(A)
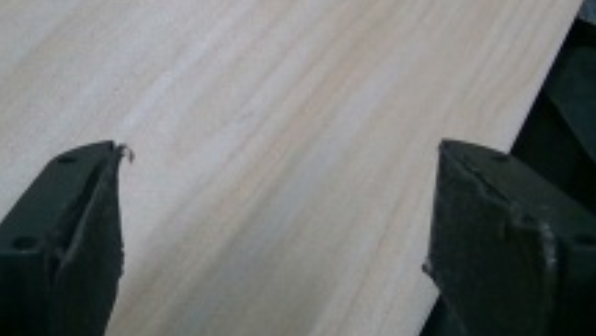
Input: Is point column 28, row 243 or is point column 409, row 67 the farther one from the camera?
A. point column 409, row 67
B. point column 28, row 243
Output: A.
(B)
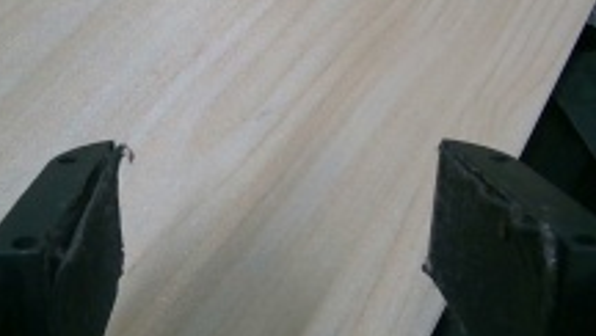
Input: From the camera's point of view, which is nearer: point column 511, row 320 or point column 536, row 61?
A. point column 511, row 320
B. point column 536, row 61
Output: A.
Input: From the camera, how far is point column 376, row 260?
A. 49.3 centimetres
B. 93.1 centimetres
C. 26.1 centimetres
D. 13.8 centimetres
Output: D.
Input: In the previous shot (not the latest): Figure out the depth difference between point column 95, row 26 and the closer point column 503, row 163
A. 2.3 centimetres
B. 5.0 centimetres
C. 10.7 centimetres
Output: B.
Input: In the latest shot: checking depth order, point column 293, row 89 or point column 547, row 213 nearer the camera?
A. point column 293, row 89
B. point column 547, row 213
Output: B.
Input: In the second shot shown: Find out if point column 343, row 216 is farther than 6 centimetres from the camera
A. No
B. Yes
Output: B.
